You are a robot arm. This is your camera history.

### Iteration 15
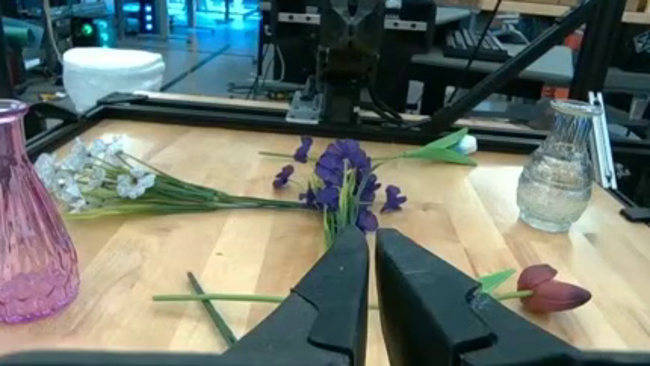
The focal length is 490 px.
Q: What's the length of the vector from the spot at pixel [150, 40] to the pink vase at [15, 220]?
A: 543cm
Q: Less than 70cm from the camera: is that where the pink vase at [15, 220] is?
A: yes
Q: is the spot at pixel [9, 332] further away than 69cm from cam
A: no

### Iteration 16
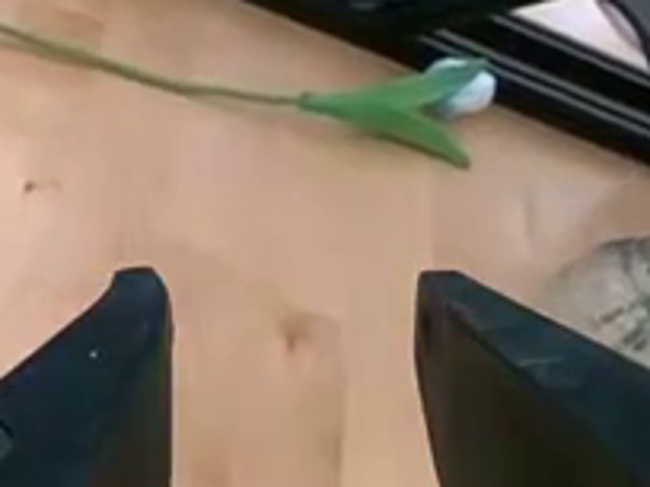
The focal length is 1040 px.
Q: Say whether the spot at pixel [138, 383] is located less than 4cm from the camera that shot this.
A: no
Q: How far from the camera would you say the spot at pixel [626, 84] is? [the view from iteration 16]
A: 69cm

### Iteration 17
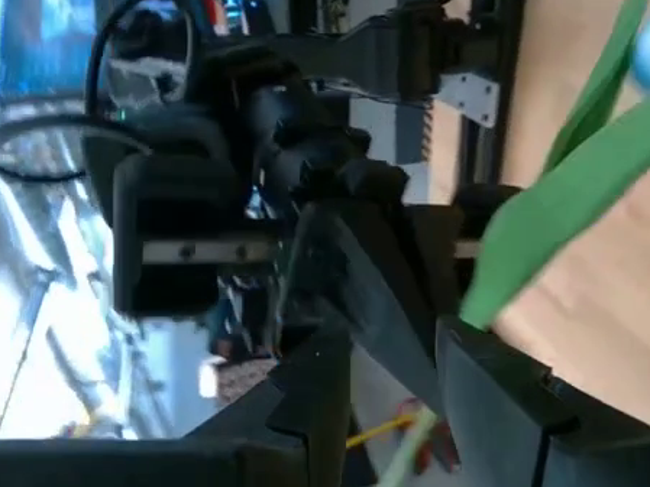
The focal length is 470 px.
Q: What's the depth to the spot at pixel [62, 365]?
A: 422cm
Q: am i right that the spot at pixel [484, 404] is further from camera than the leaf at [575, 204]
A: no
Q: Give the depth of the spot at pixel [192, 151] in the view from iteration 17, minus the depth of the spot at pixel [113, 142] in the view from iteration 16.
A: -23cm
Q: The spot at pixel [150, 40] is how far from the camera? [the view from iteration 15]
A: 524cm
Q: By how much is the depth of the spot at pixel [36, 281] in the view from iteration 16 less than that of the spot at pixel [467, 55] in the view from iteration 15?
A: 72cm
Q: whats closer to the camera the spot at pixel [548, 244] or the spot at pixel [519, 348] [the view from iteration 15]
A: the spot at pixel [519, 348]
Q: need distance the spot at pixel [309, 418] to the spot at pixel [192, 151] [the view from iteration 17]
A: 20cm
